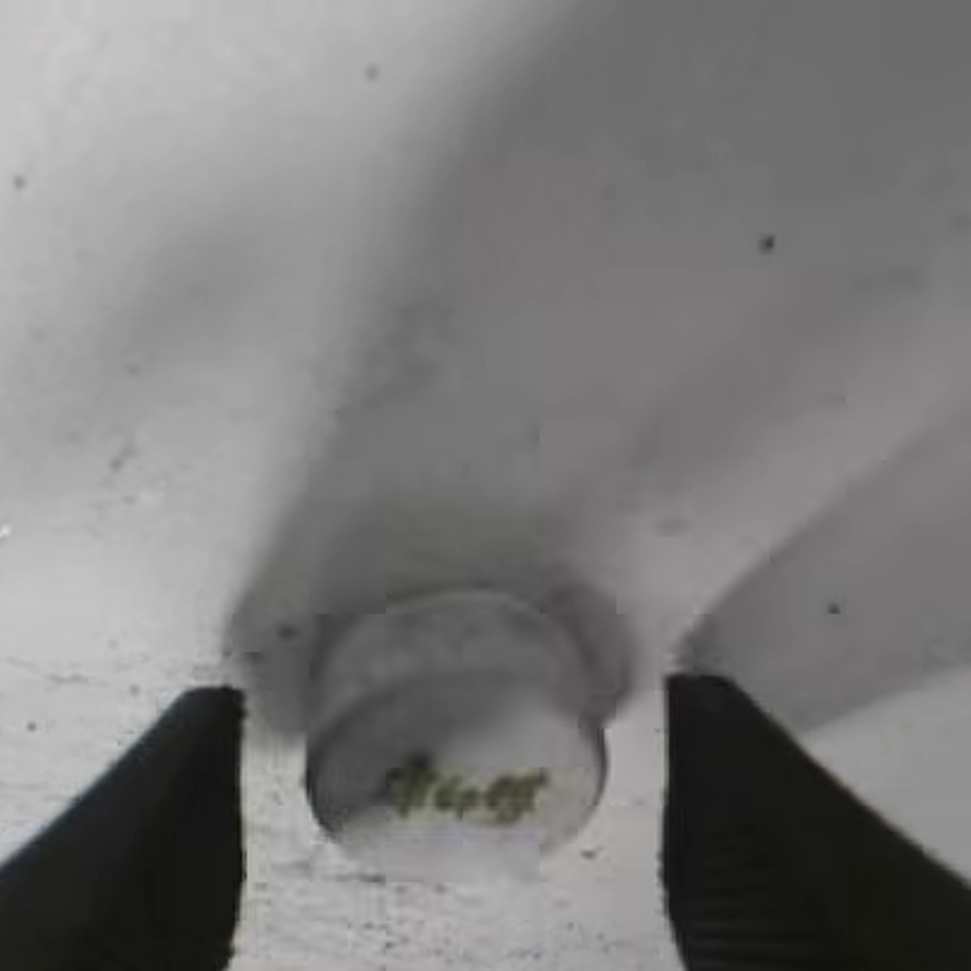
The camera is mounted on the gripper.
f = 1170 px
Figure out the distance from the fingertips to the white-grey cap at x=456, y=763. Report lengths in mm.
19 mm
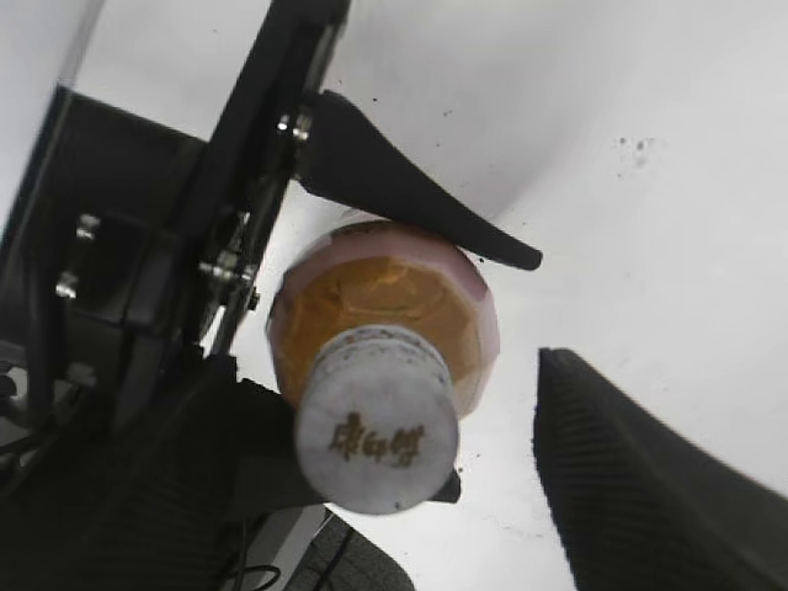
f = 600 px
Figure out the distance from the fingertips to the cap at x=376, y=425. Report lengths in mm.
21 mm
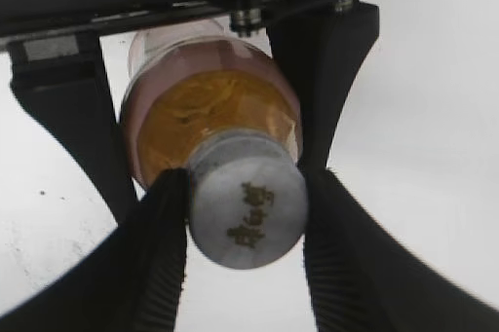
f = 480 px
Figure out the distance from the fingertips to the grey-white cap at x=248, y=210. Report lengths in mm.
17 mm
